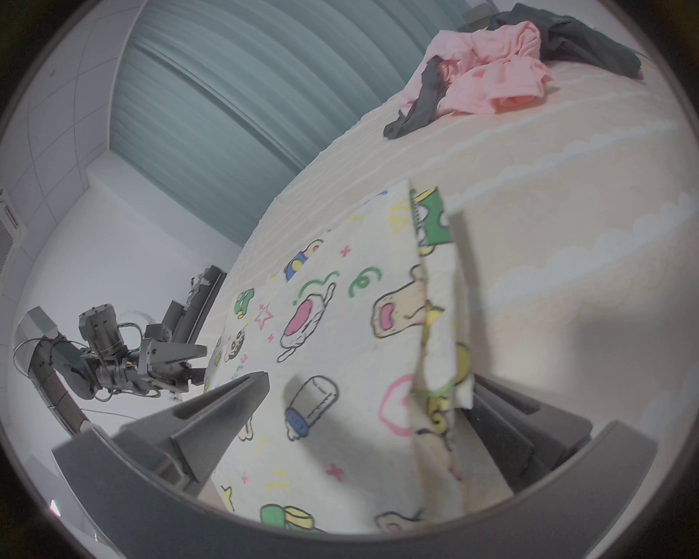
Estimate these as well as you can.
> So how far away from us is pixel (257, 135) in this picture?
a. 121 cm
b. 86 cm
a
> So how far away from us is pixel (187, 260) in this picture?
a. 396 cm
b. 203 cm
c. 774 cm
b
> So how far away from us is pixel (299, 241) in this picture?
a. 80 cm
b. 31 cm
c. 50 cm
b
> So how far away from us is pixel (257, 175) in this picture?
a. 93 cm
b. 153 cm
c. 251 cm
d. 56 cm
b
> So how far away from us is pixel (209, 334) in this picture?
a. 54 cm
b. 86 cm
a
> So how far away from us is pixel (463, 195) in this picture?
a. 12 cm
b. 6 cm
a
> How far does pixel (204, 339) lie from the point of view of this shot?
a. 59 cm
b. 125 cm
a
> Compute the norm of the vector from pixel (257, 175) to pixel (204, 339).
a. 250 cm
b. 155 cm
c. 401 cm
b
